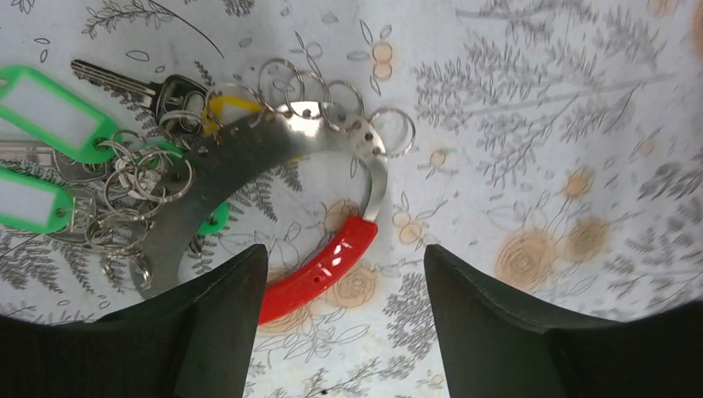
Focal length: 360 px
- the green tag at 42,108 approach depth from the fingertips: 0.040 metres
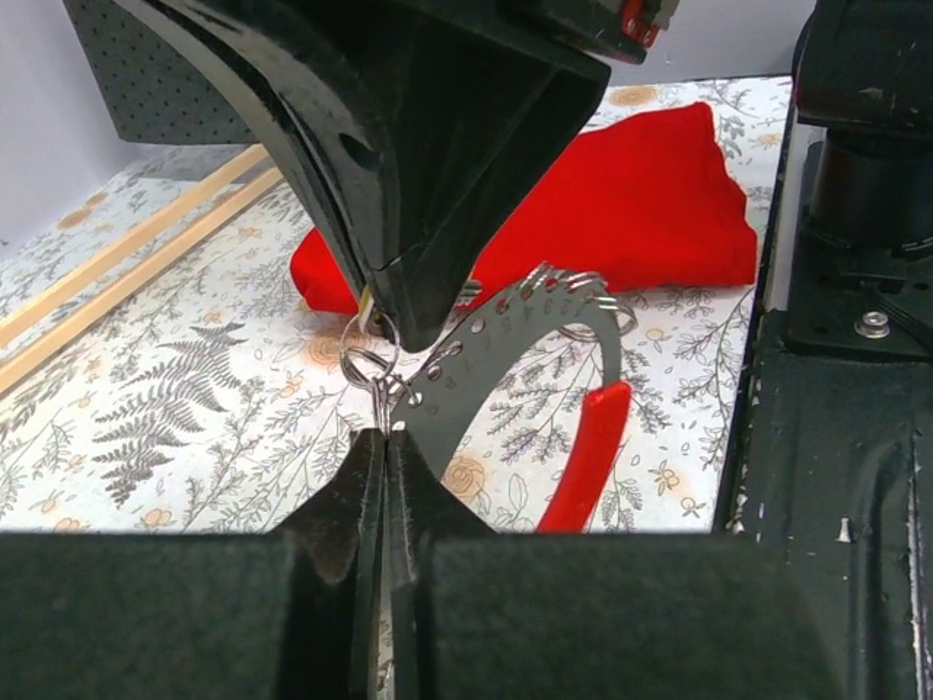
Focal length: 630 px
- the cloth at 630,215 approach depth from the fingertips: 0.213 metres
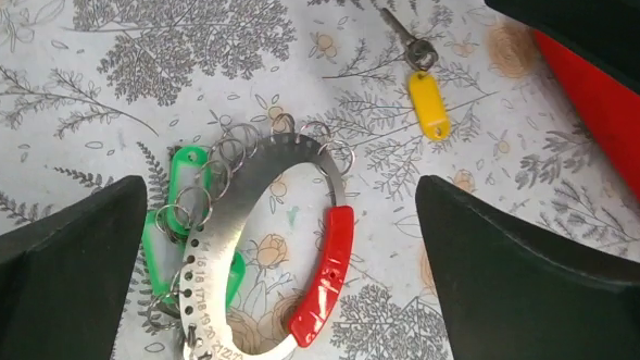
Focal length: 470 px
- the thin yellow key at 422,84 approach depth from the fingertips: 0.143 metres
